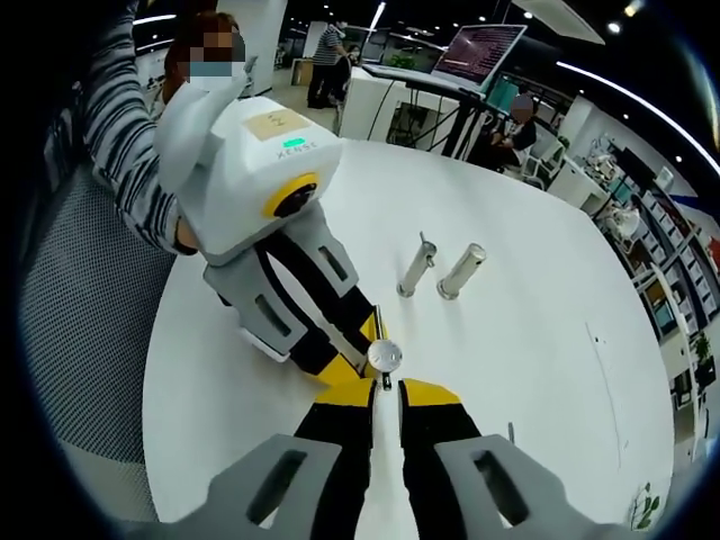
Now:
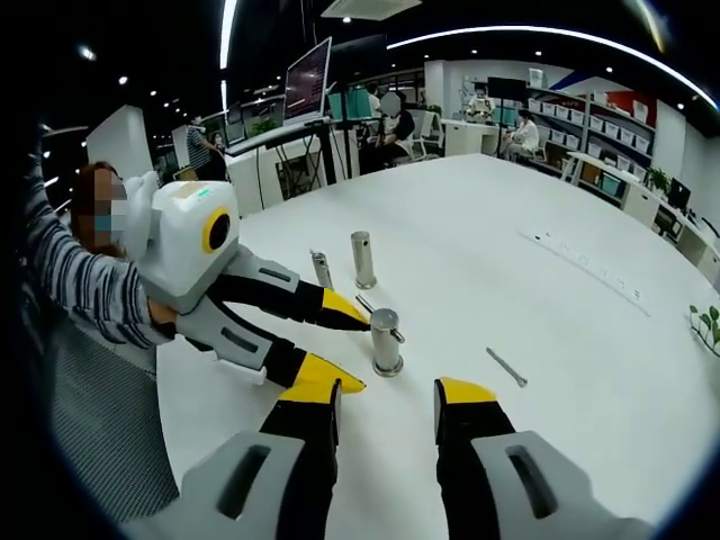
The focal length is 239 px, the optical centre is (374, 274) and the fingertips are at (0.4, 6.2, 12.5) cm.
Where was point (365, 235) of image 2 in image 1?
[482, 254]
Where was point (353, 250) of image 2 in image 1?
[460, 258]
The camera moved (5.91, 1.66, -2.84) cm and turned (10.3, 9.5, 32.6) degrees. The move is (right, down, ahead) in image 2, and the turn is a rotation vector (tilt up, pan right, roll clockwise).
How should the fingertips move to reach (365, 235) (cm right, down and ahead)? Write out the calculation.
Same point in image 1: (482, 254)
Lens distortion: too large to triangulate
Estimated depth ≈ 24.3 cm
Right of the camera = (x - centre x) * depth / focal length = (365 - 374) * 24.3 / 239 = -0.9 cm
Down from the camera = (y - centre y) * depth / focal length = (235 - 274) * 24.3 / 239 = -4.0 cm
From the fingertips = (right, down, depth) - fingertips = (-0.9, -4.0, 24.3) - (0.4, 6.2, 12.5) = (-1.3, -10.2, 11.8) cm
Between the fingers? no
